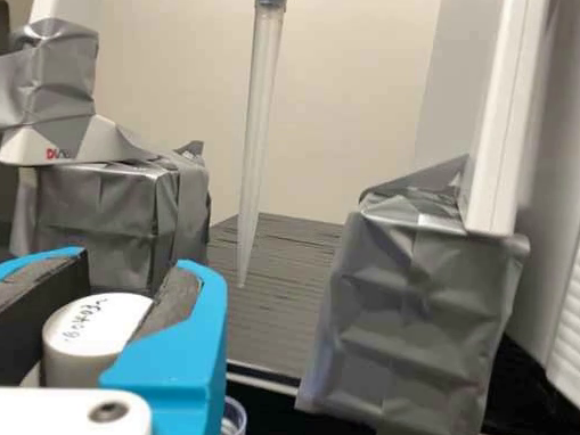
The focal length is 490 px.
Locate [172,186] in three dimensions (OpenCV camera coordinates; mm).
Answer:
(-79, -21, 332)

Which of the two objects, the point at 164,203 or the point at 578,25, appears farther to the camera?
the point at 164,203

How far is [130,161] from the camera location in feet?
1.17

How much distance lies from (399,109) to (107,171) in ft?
1.84

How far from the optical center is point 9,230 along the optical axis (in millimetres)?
457

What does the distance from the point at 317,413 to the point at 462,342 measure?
0.11 metres

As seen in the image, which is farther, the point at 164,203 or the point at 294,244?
the point at 294,244

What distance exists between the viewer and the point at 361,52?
779mm

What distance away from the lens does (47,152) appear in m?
0.31

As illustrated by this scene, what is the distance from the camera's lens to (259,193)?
0.27 m

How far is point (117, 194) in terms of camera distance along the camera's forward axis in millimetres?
310

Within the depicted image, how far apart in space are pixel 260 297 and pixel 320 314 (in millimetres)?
171

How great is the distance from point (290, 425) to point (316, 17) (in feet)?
2.16

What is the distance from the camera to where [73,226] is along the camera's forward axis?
319mm

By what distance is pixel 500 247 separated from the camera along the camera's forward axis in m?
0.24

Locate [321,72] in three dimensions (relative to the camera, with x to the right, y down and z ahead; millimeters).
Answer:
(50, -231, 801)
